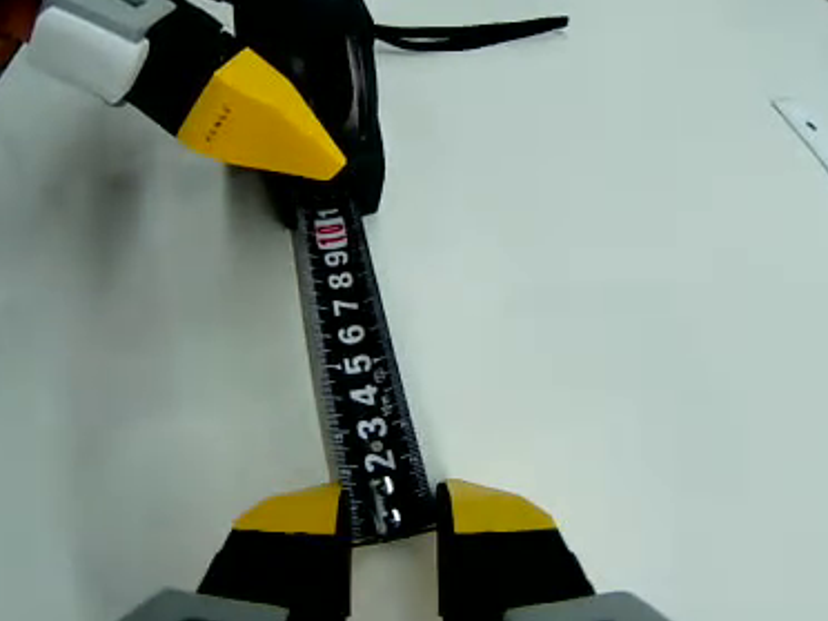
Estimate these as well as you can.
Estimate the distance from the camera to the tape measure near (375, 452). No need to be exact. Say it as you would aloud. -> Twelve centimetres.
Can you tell whether the tape measure near (375, 452) is broader than 3.4 centimetres? Yes or no? -> No.
